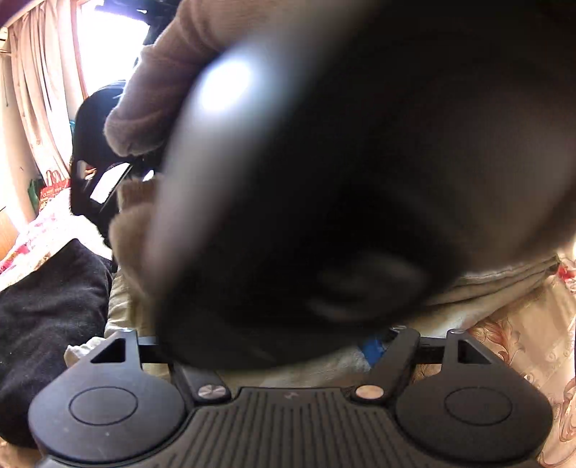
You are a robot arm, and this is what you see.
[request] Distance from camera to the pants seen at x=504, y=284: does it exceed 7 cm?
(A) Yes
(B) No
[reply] A
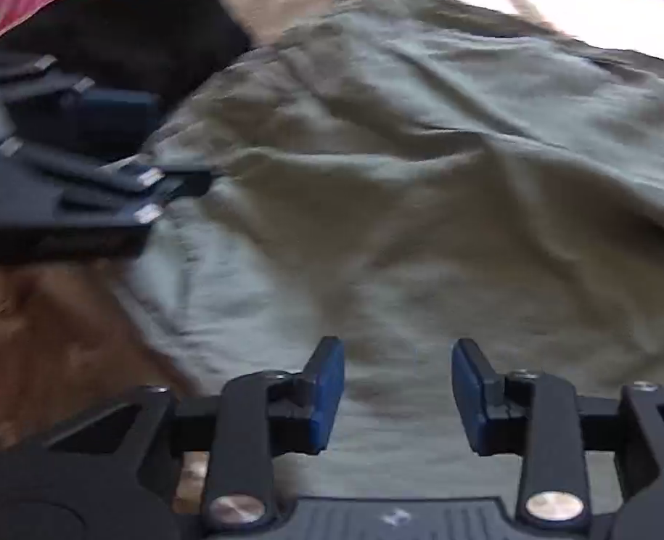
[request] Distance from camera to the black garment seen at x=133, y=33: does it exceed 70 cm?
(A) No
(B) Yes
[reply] A
